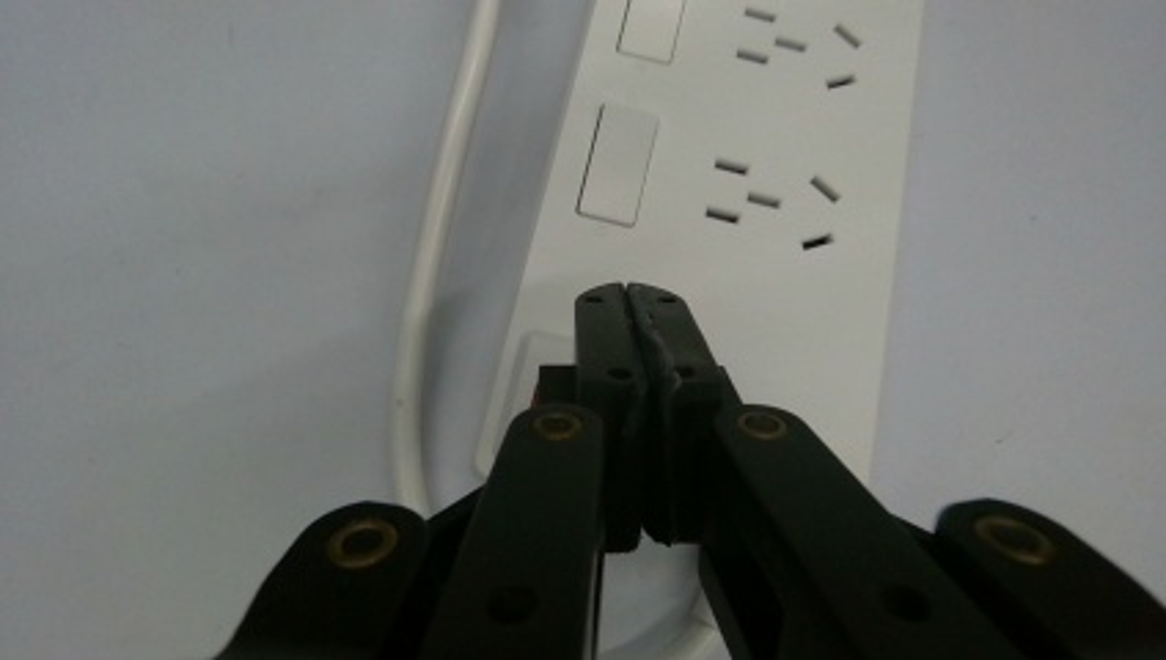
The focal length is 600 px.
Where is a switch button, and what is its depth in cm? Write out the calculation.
Position in the image: (617, 166)
Edges: (590, 158), (646, 172)
Span in pixels = √((646 - 590)² + (172 - 158)²) = 58 px
Actual span ≈ 1.4 cm
Distance = focal length · actual span / span in pixels = 600 · 1.4 / 58 = 14.5 cm
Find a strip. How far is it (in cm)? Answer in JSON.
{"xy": [768, 166], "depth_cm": 14.4}
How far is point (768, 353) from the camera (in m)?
0.135
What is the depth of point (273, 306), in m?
0.152
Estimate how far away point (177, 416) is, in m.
0.145
